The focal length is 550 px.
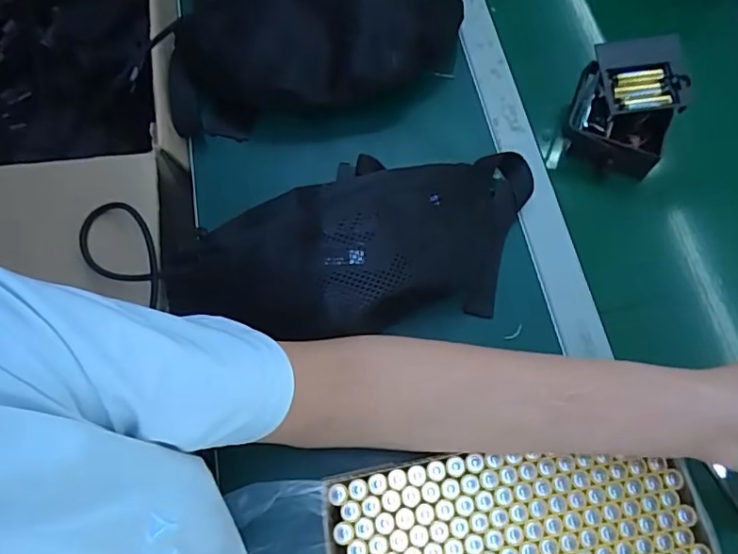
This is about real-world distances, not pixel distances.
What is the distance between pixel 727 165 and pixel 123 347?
2.388 ft

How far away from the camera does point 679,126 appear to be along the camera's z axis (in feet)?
2.356

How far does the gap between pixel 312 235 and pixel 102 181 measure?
0.697ft

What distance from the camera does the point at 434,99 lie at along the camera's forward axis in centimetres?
56.1

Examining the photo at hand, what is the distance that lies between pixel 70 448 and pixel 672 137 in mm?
781

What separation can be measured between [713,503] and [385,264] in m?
0.329

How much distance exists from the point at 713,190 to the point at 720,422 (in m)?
0.475

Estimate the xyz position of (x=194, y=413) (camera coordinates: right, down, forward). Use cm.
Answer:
(-9.5, 7.5, 30.2)

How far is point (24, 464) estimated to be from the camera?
0.708ft

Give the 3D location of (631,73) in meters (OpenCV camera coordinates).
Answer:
(0.255, -0.197, 0.522)

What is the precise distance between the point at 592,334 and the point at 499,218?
13.3 cm

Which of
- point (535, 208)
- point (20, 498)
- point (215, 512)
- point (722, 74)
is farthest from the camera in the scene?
point (722, 74)

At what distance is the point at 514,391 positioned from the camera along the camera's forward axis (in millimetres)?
359

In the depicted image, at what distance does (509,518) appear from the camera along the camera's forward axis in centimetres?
37.1

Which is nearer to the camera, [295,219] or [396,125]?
[295,219]

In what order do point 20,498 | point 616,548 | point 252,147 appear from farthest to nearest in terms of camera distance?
point 252,147 > point 616,548 > point 20,498

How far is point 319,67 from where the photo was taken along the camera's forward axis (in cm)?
52.5

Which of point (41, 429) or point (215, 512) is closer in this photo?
point (41, 429)

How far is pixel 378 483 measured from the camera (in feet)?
1.248

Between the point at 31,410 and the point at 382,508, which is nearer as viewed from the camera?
the point at 31,410

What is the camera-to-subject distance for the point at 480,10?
63.4 cm

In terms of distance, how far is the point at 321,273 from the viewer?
1.353ft

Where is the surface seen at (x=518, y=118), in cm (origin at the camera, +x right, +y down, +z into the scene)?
(15.7, -16.6, 56.5)
